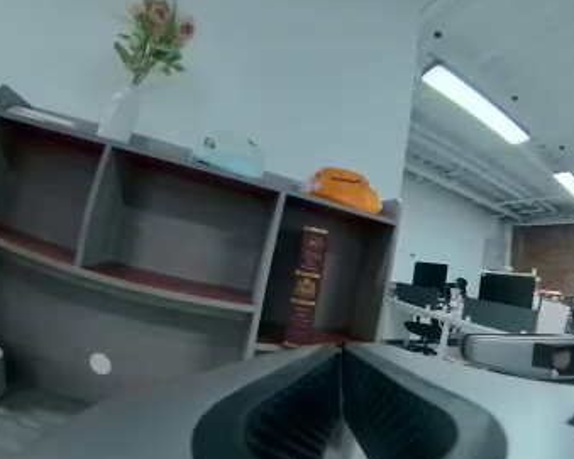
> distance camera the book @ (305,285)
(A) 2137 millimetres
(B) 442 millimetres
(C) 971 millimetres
B
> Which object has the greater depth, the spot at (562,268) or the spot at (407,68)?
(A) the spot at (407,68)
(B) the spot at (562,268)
B
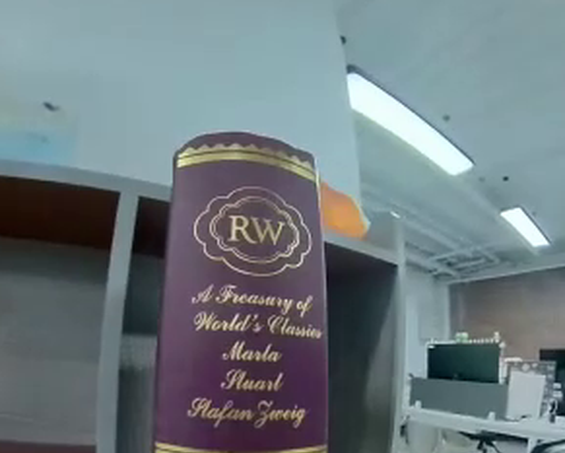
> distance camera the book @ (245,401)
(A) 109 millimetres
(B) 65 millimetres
B
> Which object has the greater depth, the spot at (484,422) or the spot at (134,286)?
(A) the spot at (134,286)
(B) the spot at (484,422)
B
